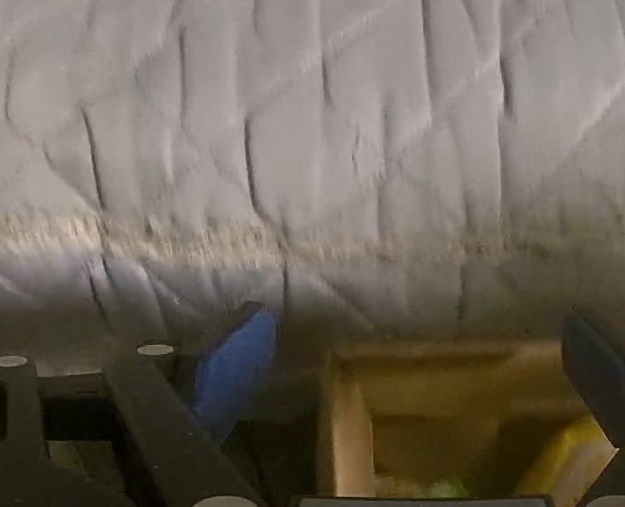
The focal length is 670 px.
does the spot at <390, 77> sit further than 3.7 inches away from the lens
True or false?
true
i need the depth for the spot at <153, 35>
9.1 inches
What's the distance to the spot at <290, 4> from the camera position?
9.3 inches
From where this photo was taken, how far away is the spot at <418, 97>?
8.9 inches
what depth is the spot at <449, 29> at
9.3 inches
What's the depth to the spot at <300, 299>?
8.9 inches
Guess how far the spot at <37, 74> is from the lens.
8.9 inches
